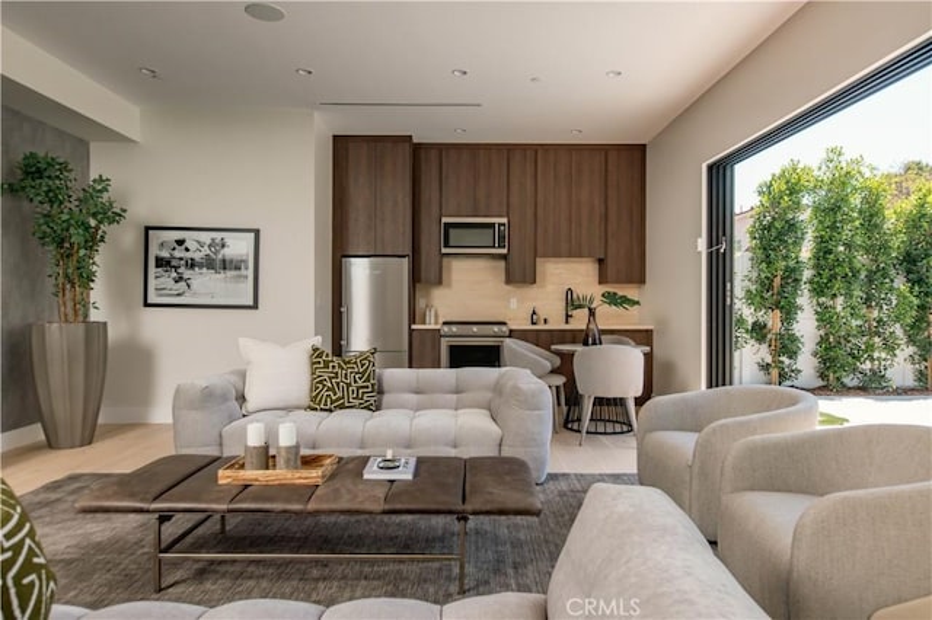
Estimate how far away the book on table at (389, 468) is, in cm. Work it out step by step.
Endpoints: (363, 468), (416, 468)
Real span ~ 21.7 cm
Span in pixels = 416 - 363 = 53 px
Focal length ~ 560 px
Depth = focal length * real span / span in pixels = 560 * 21.7 / 53 = 229.3 cm
